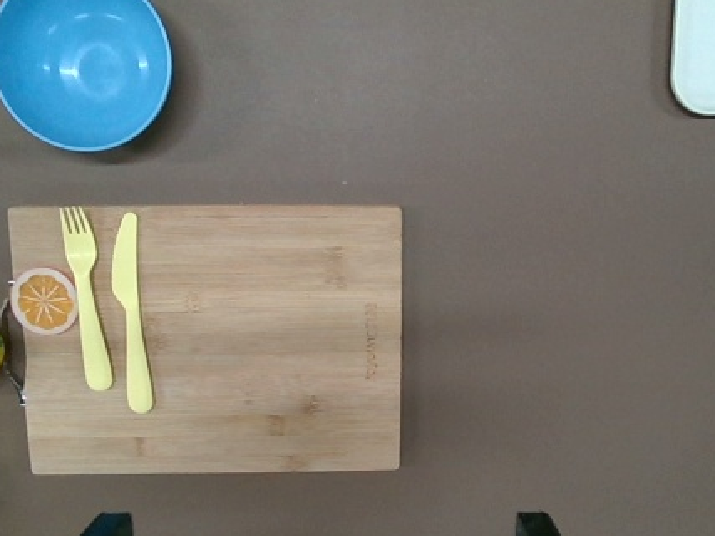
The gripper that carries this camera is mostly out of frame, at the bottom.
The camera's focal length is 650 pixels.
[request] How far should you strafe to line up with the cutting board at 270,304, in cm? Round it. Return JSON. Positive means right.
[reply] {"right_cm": -7}
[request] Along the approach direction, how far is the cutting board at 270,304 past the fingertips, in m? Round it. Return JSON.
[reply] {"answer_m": 0.40}
